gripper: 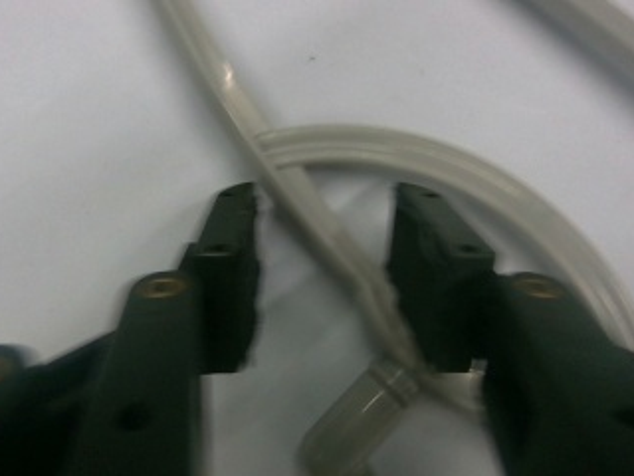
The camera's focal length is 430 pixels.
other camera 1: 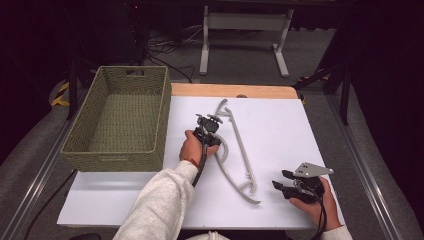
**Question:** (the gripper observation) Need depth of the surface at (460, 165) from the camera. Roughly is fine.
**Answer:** It's about 0.10 meters away.

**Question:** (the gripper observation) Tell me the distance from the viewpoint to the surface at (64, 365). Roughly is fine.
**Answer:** It's about 0.06 meters away.

